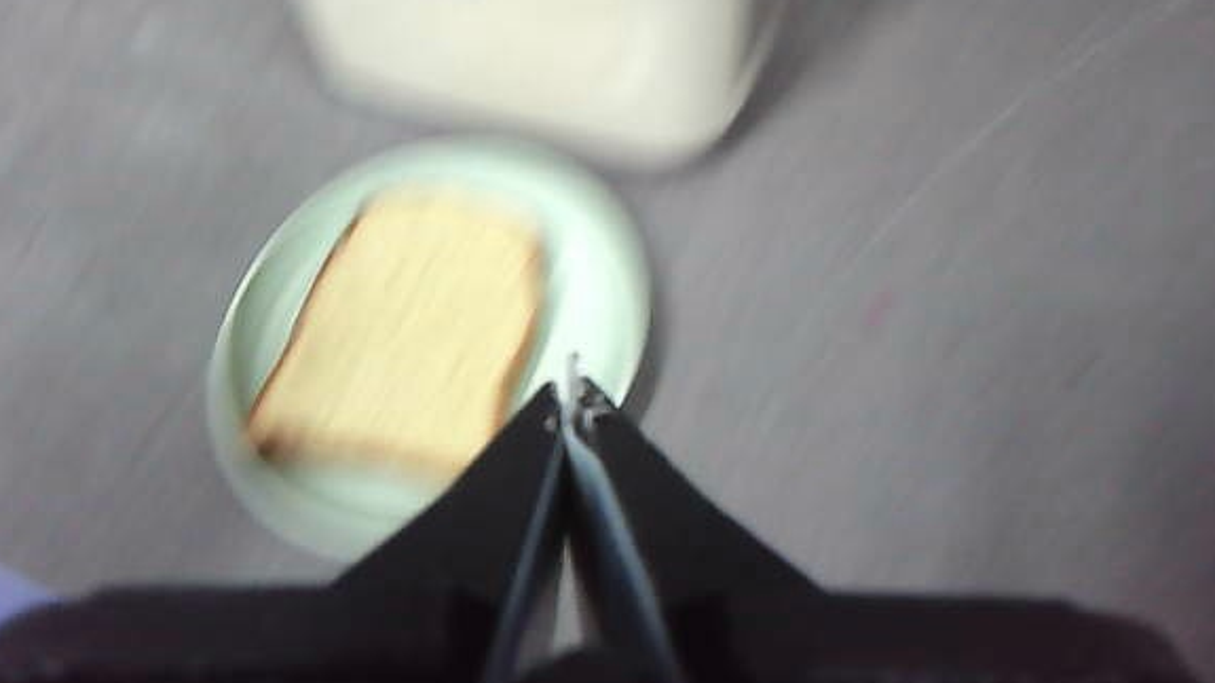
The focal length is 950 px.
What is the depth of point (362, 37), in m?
0.499
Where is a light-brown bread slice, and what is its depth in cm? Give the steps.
Pixel: (410, 341)
Endpoints: (357, 457), (481, 202)
Size in pixels = sqrt((481 - 357)^2 + (457 - 202)^2) = 284 px
Real size: about 13.9 cm
Distance = focal length * real size / size in pixels = 950 * 13.9 / 284 = 46.5 cm
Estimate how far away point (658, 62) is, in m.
0.435
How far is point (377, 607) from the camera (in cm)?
5.7
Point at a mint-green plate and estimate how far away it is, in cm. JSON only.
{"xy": [334, 510], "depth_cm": 41.5}
